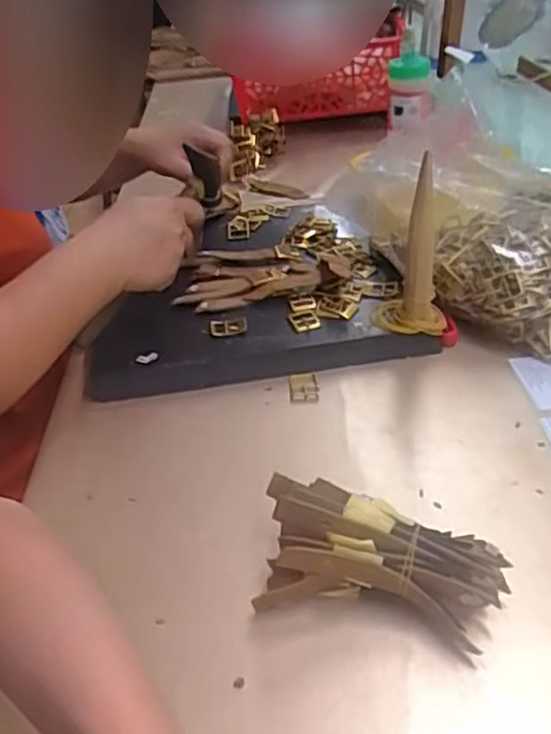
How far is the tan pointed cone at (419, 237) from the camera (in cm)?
55.2
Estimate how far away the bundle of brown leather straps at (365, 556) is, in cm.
39.0
